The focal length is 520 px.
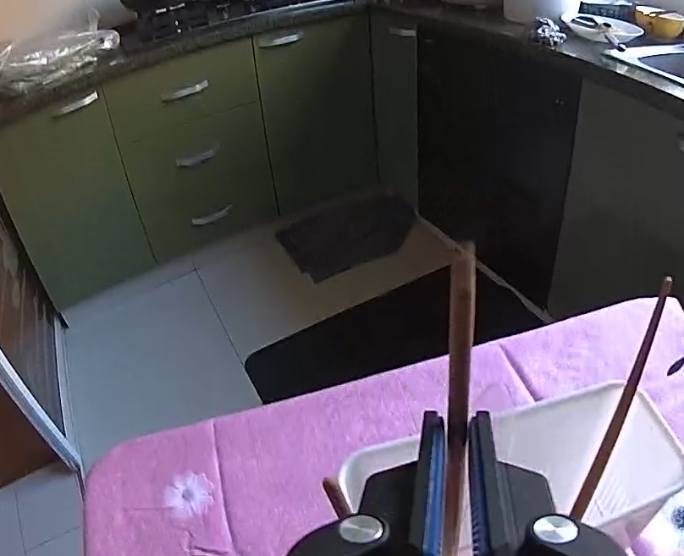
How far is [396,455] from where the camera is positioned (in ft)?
0.690

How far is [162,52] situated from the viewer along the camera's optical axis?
1341 millimetres

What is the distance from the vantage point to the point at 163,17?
1513mm

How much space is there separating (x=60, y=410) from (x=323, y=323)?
832mm

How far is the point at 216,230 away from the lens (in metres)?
1.770

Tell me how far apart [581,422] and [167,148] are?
1.530 m

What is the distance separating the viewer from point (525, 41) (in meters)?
1.003

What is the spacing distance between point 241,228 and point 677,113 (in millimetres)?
1430

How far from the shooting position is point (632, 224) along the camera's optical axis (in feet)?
3.050

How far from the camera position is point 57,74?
1286 millimetres

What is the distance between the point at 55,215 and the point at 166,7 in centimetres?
73.5

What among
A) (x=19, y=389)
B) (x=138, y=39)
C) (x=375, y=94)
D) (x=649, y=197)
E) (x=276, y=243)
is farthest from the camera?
(x=276, y=243)

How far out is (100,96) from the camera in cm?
132.1

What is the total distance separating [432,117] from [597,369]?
119.7cm

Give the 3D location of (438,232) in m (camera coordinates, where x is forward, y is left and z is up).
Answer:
(1.795, -0.336, 0.161)

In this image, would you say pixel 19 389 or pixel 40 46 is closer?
pixel 19 389

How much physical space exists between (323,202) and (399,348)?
0.746 metres

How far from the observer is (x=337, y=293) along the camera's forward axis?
5.358 feet

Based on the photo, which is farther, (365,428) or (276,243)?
(276,243)

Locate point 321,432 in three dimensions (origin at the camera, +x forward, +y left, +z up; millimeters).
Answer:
(402, 19, -121)

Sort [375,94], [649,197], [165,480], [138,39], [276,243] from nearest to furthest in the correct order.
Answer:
[165,480]
[649,197]
[138,39]
[375,94]
[276,243]

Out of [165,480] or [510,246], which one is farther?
[510,246]

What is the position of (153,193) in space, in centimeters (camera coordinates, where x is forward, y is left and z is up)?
(157.4, 60.8, 26.7)
